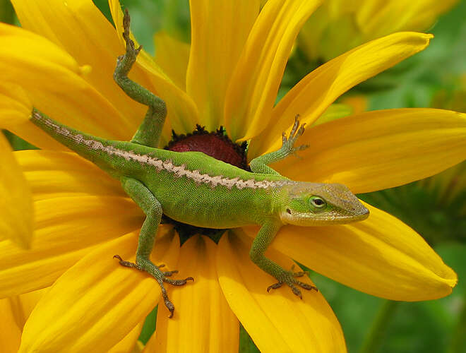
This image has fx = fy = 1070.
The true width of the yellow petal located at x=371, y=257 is 14 millimetres.
